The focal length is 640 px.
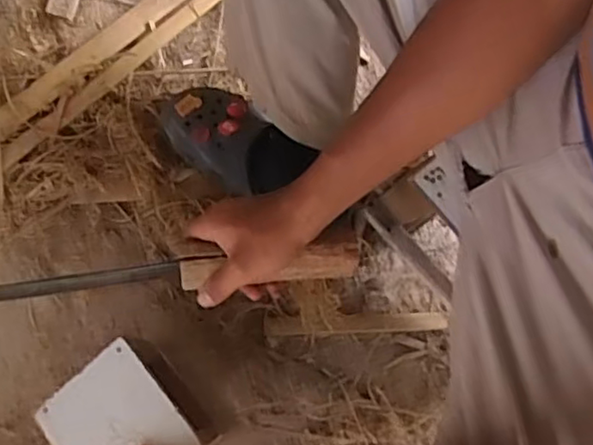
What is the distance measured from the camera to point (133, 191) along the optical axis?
0.743 metres

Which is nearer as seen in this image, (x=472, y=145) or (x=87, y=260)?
(x=472, y=145)

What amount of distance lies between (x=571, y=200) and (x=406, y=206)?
24.7 cm

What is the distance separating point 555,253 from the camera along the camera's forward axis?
18.06 inches

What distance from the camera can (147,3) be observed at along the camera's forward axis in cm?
77.6

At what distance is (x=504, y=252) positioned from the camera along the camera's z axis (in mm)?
473

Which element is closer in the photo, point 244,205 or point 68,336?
point 244,205

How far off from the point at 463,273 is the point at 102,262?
43.7cm

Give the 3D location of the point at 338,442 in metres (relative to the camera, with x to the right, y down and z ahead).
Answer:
(0.043, 0.240, 0.736)

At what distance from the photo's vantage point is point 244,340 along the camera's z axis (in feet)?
2.476

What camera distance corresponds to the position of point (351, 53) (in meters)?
0.588

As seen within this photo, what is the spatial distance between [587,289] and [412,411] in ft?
1.109

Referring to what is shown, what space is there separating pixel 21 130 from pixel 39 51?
10.4 cm

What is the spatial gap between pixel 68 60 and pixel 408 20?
0.445m

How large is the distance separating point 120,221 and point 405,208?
0.329 m

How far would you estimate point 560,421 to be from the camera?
1.445 ft

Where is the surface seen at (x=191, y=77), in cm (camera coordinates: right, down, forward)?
(-13.3, -18.3, 78.8)

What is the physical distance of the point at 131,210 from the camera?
74.8 cm

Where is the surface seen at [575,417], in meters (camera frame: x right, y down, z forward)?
(0.176, 0.123, 0.439)

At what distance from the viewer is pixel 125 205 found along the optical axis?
74.8 centimetres

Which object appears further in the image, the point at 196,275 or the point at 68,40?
the point at 68,40
